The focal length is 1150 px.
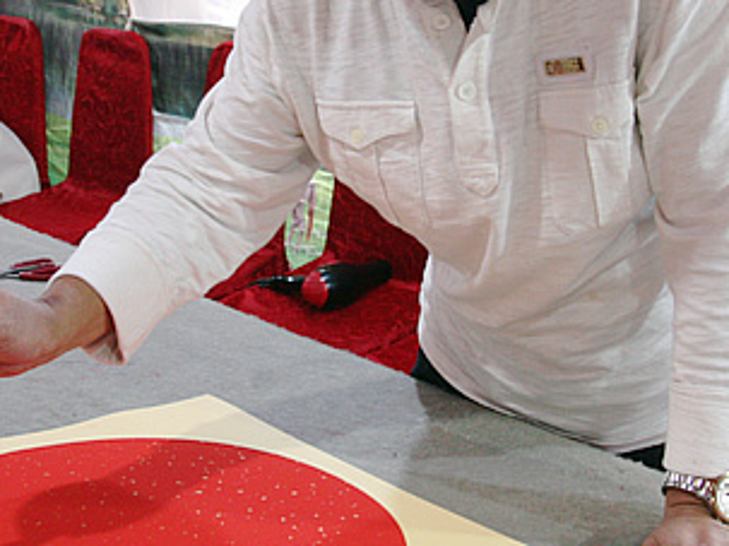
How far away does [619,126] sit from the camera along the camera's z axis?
1.11m

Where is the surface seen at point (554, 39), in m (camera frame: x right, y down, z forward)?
(0.19, -0.23, 1.11)

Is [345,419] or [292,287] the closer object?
[345,419]

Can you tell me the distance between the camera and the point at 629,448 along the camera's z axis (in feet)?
4.35

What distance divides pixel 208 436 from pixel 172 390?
5.7 inches

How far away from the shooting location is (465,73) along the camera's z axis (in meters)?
1.15

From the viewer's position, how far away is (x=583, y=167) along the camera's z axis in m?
1.13

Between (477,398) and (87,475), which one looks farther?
(477,398)

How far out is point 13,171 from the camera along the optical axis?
3.70 metres

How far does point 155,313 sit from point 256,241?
0.16 m

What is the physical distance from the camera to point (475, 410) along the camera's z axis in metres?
1.31

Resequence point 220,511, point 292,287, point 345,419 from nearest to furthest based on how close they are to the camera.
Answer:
point 220,511 → point 345,419 → point 292,287

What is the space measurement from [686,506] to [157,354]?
2.28 ft

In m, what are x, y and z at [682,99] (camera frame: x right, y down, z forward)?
(0.29, -0.16, 1.05)

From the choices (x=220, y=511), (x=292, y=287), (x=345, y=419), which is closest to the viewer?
(x=220, y=511)

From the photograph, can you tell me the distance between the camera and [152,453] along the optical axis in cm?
116

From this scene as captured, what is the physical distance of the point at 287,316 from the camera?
2.55 m

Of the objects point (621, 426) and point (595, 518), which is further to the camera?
point (621, 426)

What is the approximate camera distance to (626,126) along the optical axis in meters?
1.11

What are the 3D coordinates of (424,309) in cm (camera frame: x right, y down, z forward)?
(7, 4, 146)

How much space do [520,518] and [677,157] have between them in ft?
1.16

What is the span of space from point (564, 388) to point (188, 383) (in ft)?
1.41

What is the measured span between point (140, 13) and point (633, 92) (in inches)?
136
